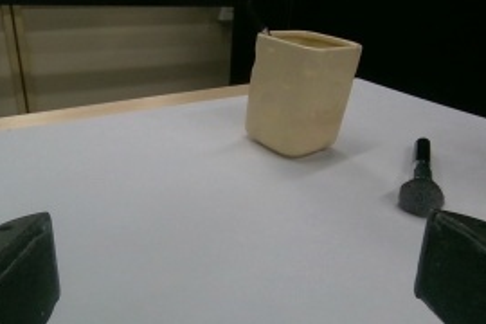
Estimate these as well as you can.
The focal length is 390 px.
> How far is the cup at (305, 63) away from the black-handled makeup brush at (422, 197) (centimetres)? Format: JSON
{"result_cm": 15.0}
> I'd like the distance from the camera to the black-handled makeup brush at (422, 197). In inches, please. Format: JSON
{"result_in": 12.5}
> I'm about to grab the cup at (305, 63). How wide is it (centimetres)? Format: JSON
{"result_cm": 9.7}
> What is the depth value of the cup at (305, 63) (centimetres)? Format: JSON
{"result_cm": 34.5}
